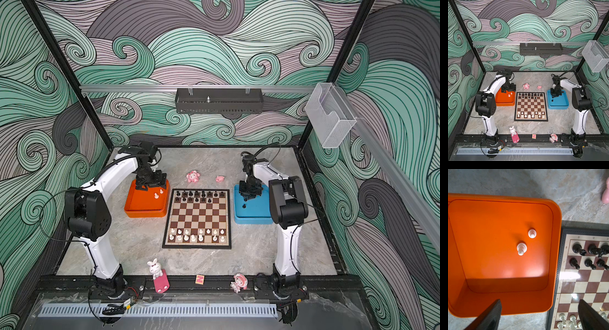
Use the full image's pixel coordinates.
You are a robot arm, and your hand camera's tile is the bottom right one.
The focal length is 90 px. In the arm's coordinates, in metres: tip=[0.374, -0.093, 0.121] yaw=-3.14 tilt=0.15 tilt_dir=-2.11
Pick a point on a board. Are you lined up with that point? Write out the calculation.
Board: pixel (608, 281)
Where the gripper would land: (534, 259)
Gap right in the image: about 0.178 m
Gap up in the image: about -0.058 m
Image right, in the arm's axes = (cos(yaw), sin(yaw)) = (cos(-3.14), sin(-3.14)) = (-1.000, -0.002)
Image up, in the arm's axes = (-sin(yaw), cos(yaw)) = (0.002, -1.000)
Move = gap right * image right + gap up * image up = 0.178 * (-1.000, -0.002) + (-0.058) * (0.002, -1.000) = (-0.178, 0.058) m
New position = tip + move = (0.374, -0.093) + (-0.178, 0.058) = (0.196, -0.035) m
Length of the move = sqrt((-0.178)^2 + 0.058^2) = 0.187 m
Lined up (within 0.02 m)? 0.187 >= 0.02, so no
